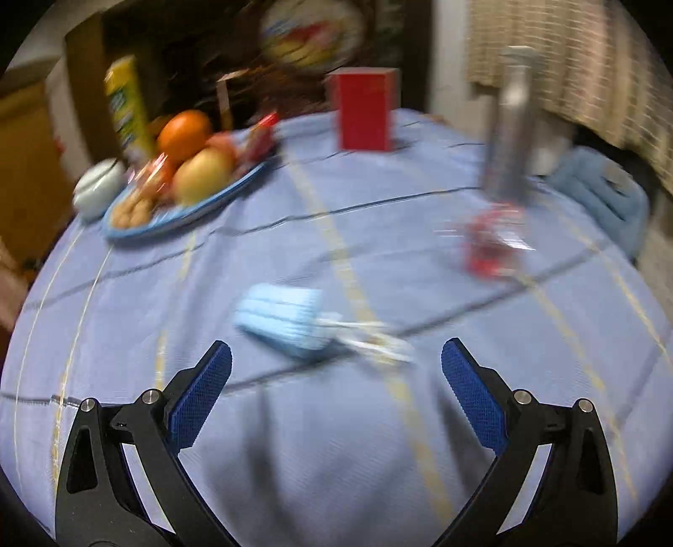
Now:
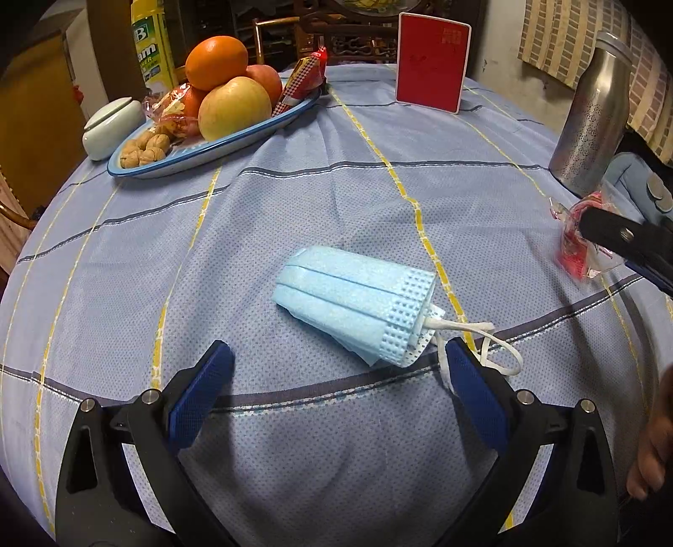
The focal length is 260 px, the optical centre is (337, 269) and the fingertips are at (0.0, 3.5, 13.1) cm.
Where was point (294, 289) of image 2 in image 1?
[248, 312]
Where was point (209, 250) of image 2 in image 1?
[192, 293]
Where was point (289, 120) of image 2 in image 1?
[247, 184]
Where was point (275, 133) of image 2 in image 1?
[237, 196]
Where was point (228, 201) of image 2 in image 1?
[203, 256]
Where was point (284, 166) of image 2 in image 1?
[244, 225]
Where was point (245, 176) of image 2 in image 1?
[215, 235]
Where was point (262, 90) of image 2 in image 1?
[225, 159]
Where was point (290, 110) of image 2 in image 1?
[247, 175]
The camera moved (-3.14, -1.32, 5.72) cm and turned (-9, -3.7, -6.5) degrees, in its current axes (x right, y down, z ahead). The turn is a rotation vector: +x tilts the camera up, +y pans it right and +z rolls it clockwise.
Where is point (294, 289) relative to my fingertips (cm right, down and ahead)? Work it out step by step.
In image 1: (248, 312)
Lens distortion: too large to triangulate
Depth by eye: about 11.2 cm
Right of the camera = (x - centre x) * depth / focal length = (294 - 337) * 11.2 / 260 = -1.9 cm
Down from the camera = (y - centre y) * depth / focal length = (289 - 269) * 11.2 / 260 = 0.9 cm
Offset = (right, down, depth) - fingertips = (-1.9, 0.9, 11.2) - (0.0, 3.5, 13.1) = (-1.9, -2.6, -1.9) cm
Is that point where the fingertips would close? no
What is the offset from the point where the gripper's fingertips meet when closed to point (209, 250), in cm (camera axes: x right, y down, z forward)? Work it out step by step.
In image 1: (192, 293)
Lens distortion: too large to triangulate
Depth by eye: about 14.4 cm
Right of the camera: about -7.8 cm
Down from the camera: about -1.2 cm
Offset = (right, down, depth) - fingertips = (-7.8, -1.2, 14.4) - (0.0, 3.5, 13.1) = (-7.8, -4.7, 1.3) cm
Is that point where the fingertips would close? no
